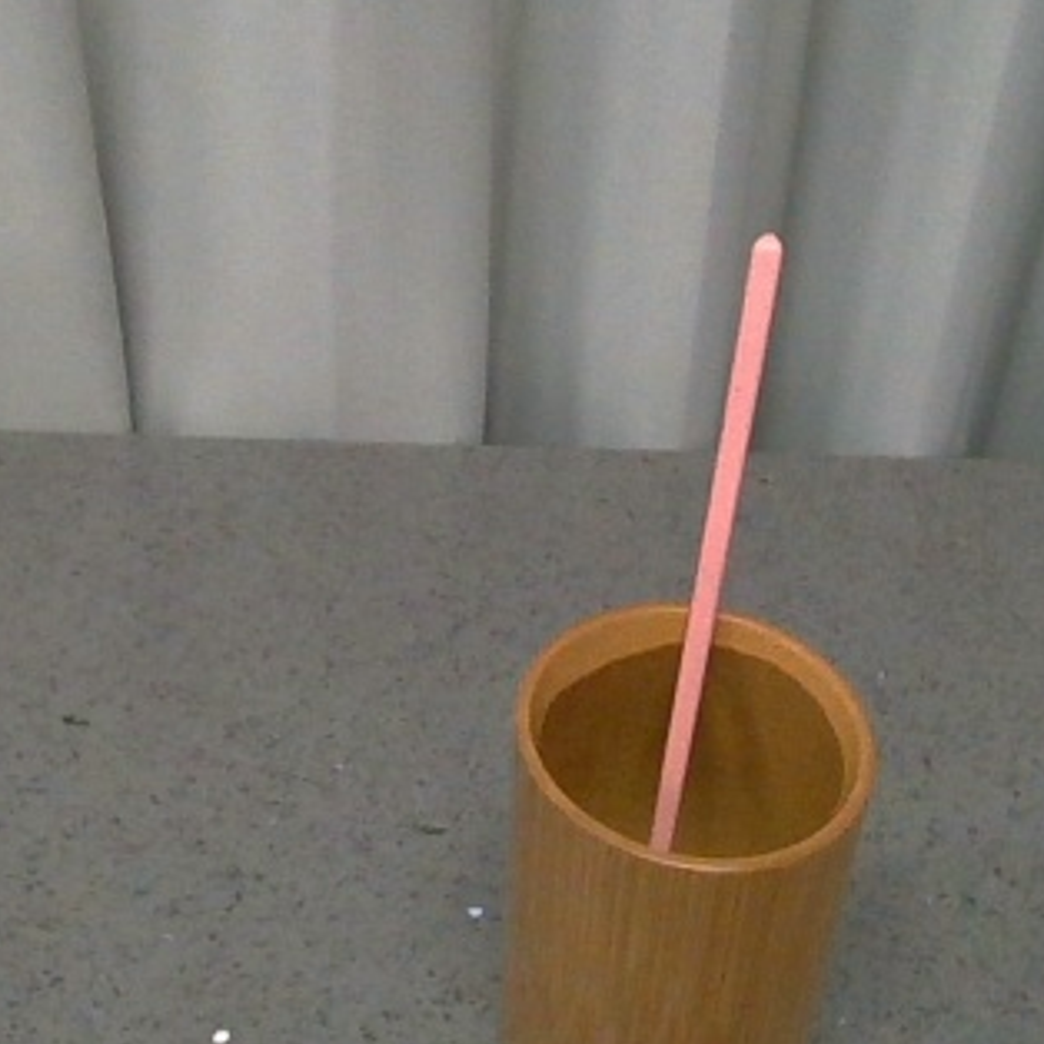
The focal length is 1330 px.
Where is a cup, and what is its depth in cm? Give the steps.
Pixel: (666, 975)
Opposite edges: (512, 877), (841, 891)
Apparent size = √((841 − 512)² + (891 − 877)²) = 329 px
True size ≈ 7.3 cm
Depth = focal length × true size / apparent size = 1330 × 7.3 / 329 = 29.5 cm
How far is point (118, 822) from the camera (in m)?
0.44
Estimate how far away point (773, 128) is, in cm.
58.3
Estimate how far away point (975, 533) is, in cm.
57.1
